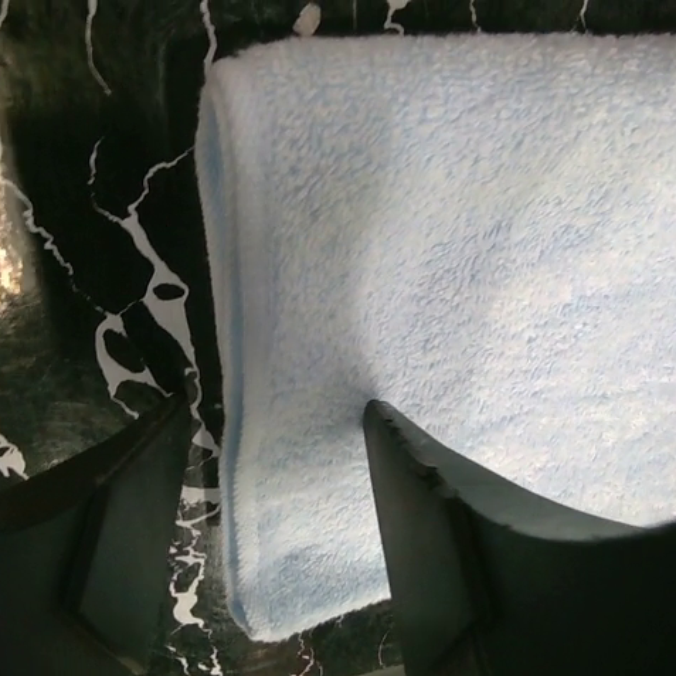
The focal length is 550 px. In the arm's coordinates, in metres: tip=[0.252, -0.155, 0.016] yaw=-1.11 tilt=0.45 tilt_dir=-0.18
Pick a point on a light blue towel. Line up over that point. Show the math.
Light blue towel: pixel (469, 230)
Where the gripper would land: (274, 416)
Offset right in the picture ≈ 0.041 m
Offset up in the picture ≈ 0.052 m
Picture right, in the arm's axes = (cos(yaw), sin(yaw)) = (cos(-1.11), sin(-1.11)) = (0.445, -0.896)
Picture up, in the arm's axes = (-sin(yaw), cos(yaw)) = (0.896, 0.445)
Move = offset right · picture right + offset up · picture up = 0.041 · (0.445, -0.896) + 0.052 · (0.896, 0.445) = (0.065, -0.014) m
Target = tip + move = (0.252, -0.155) + (0.065, -0.014) = (0.317, -0.169) m
Length of the move = √(0.065² + (-0.014)²) = 0.066 m
Already lined up (within 0.02 m)? 0.066 ≥ 0.02, so no
